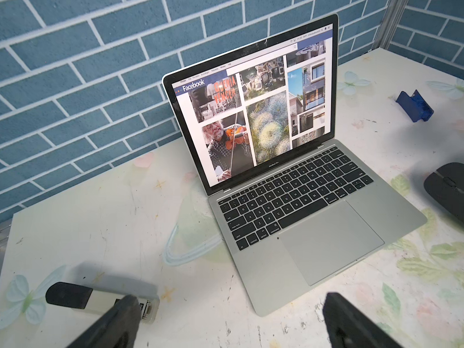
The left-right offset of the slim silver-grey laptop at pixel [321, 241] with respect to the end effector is 14.5 cm to the right.
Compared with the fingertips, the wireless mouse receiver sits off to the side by 23.3 cm to the left.
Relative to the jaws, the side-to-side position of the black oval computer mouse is 33.9 cm to the right.
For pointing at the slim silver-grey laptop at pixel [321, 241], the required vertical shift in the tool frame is down.
